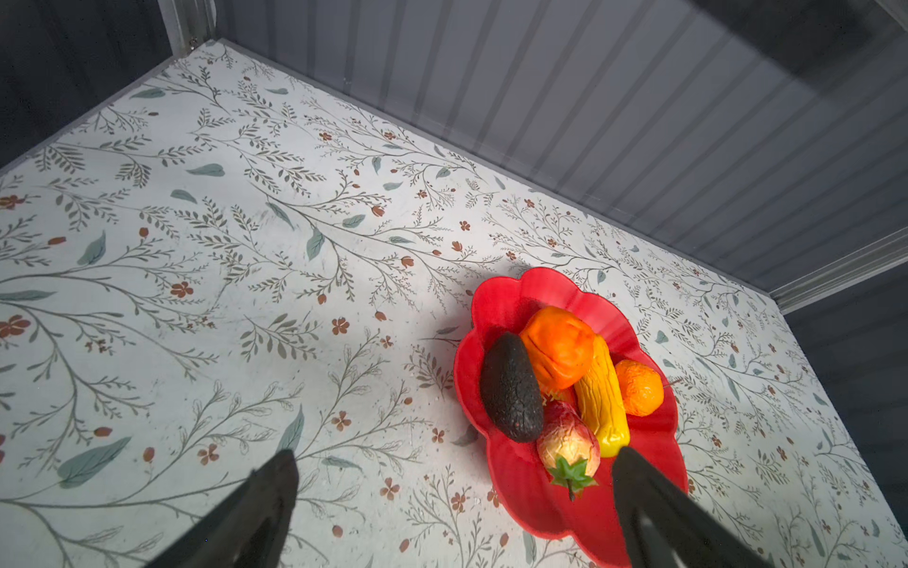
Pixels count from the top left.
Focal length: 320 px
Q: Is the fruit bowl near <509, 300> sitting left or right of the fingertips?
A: The fruit bowl near <509, 300>? right.
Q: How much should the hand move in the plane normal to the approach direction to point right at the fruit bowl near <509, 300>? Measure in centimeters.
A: The gripper should go 6.4 centimeters to the right and 8.5 centimeters down.
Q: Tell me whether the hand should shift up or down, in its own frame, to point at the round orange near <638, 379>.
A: Shift down.
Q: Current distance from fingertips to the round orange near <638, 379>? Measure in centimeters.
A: I estimate 30.1 centimeters.
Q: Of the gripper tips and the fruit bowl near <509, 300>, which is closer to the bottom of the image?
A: The gripper tips are closer to the bottom edge than the fruit bowl near <509, 300>.
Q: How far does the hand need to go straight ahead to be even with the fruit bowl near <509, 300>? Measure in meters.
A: The fruit bowl near <509, 300>: 0.244 meters.
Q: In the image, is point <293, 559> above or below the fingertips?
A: Point <293, 559> appears below the fingertips in the image.
